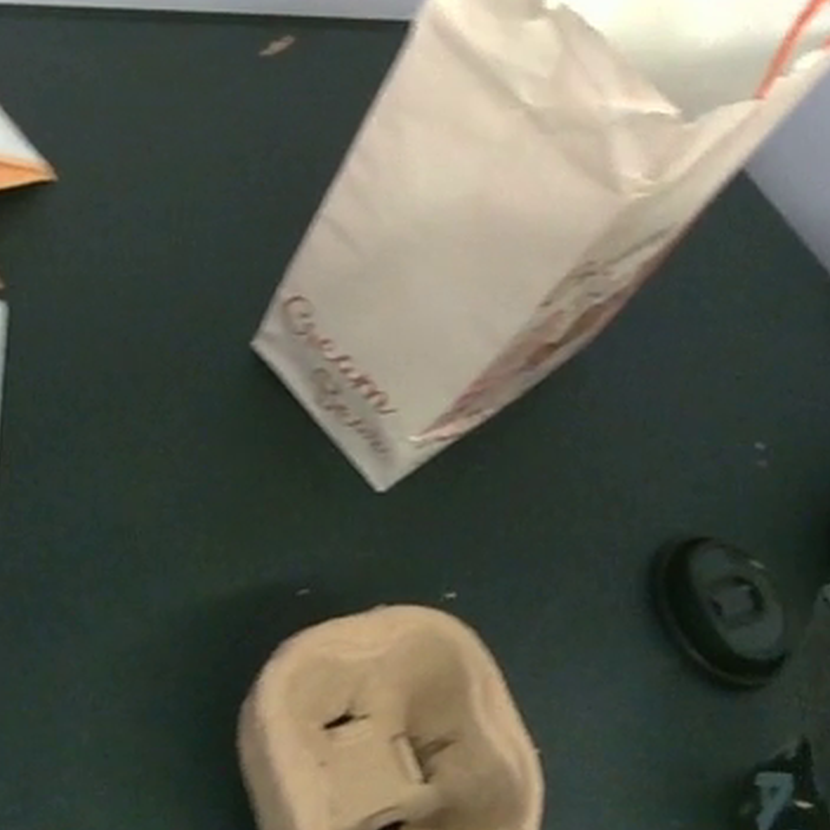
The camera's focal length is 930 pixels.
(1) Is the paper bag @ x=595, y=154 on the left or right of the gripper as seen in the photo?
Solution: Right
(2) if the hand moves 20 centimeters straight ahead, does it still fall short of the paper bag @ x=595, y=154
(Y/N)
Solution: Y
